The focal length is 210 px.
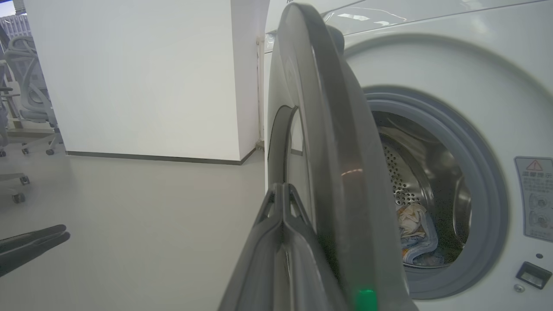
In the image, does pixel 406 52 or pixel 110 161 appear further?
pixel 110 161

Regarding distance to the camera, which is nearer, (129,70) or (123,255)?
(123,255)

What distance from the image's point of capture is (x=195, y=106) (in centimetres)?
160.4

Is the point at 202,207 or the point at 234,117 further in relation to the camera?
the point at 234,117

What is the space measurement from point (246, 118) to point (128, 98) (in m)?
0.929

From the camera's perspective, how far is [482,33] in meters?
0.186

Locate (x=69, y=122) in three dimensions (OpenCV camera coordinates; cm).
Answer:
(-177.5, -28.8, 174.1)

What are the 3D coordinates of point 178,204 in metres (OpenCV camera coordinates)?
(-0.552, 0.282, 1.194)

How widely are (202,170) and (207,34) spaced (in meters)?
0.993

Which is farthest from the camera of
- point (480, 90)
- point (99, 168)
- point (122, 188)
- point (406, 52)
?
point (99, 168)

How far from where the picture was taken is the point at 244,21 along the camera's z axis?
150.8 cm

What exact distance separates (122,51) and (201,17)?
646mm

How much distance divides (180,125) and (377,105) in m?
1.654

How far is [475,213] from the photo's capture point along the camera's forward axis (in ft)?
0.734

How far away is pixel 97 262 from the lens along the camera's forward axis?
0.765m

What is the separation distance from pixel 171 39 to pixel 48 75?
1041mm

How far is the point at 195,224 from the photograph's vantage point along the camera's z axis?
3.362ft

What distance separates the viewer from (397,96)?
0.884 ft

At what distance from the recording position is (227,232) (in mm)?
973

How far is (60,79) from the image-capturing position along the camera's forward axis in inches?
61.10

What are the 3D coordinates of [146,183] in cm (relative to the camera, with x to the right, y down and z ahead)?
(-89.3, 19.6, 144.3)

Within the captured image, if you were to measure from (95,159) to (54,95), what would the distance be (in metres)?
0.600

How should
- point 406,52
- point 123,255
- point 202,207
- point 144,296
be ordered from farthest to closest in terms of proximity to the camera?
1. point 202,207
2. point 123,255
3. point 144,296
4. point 406,52
